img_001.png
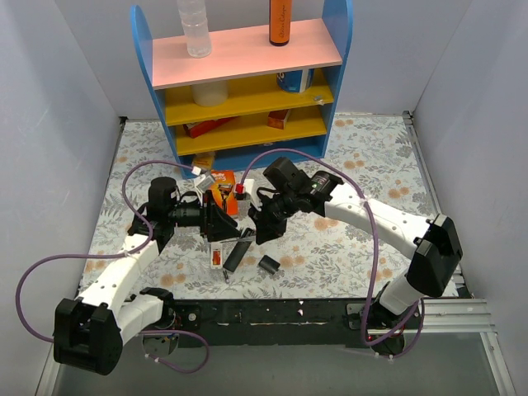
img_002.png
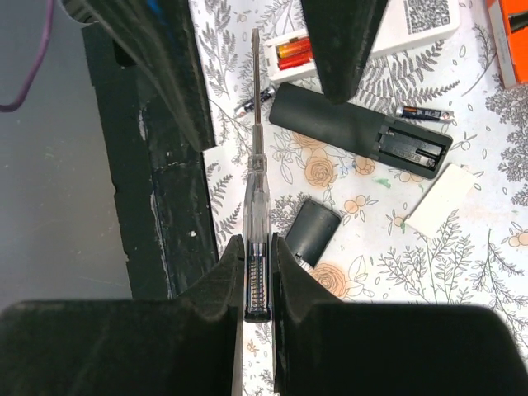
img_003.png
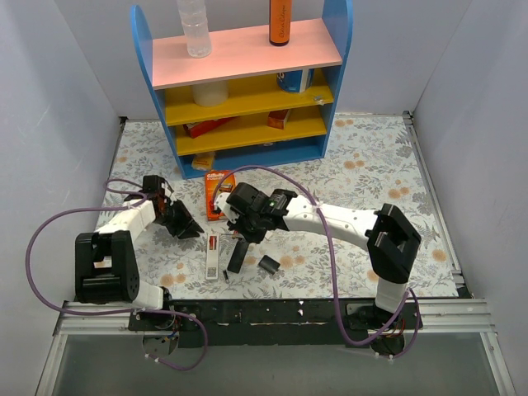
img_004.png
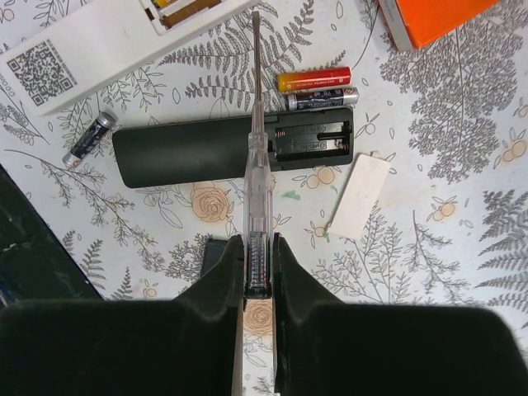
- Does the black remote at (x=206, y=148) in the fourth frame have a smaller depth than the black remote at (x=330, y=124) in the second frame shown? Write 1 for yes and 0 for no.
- 1
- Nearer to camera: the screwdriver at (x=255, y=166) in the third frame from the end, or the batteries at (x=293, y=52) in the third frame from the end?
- The screwdriver
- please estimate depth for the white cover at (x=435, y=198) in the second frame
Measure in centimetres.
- 26.5 cm
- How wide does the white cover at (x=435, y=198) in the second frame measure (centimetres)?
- 2.5 cm
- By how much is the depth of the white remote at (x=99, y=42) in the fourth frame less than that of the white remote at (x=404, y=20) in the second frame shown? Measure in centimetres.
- 7.0 cm
